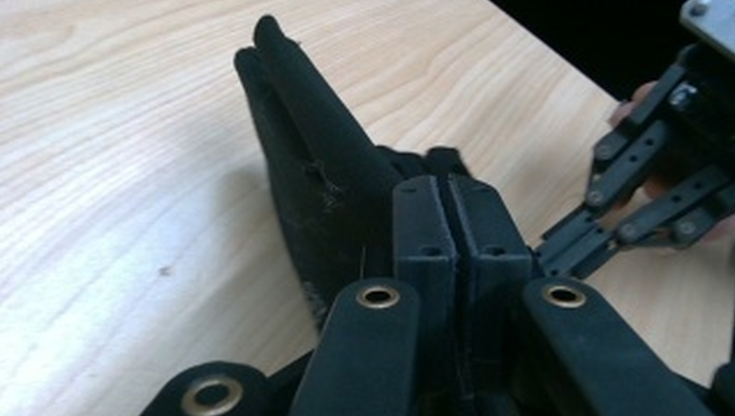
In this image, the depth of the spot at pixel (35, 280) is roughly 16.7 cm.
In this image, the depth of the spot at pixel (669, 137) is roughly 21.2 cm.
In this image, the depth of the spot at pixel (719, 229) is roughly 21.5 cm.
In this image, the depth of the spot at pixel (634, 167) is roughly 21.2 cm.
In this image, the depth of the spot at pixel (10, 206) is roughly 17.9 cm.
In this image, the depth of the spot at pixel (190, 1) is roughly 28.4 cm.
